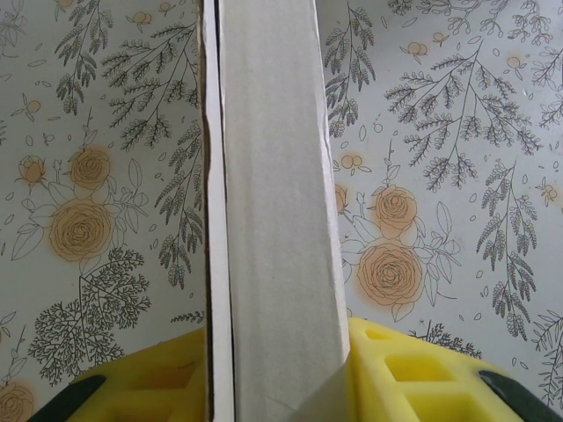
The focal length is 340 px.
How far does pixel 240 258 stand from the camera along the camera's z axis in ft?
0.24

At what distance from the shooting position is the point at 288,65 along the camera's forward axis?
8.5 centimetres

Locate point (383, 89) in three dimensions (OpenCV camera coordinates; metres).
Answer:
(0.068, -0.084, 0.235)

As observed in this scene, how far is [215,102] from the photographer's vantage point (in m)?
0.08

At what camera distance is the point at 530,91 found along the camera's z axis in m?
0.23

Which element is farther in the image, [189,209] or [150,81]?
[150,81]

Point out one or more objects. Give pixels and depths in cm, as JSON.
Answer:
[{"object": "paper box", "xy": [273, 175], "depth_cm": 7.8}]

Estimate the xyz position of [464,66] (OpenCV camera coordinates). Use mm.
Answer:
(127, -102, 239)

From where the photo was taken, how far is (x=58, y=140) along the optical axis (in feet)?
0.76

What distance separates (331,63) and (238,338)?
0.22 metres

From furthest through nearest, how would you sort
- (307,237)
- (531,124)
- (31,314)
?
(531,124)
(31,314)
(307,237)

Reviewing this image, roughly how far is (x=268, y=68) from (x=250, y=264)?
1.90 inches

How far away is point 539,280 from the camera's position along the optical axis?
0.670 feet

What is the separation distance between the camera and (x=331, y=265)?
0.243ft

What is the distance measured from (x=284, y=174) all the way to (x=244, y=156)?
0.01 m

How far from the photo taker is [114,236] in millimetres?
214

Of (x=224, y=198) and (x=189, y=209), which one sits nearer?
(x=224, y=198)

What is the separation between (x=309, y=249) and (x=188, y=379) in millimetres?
35
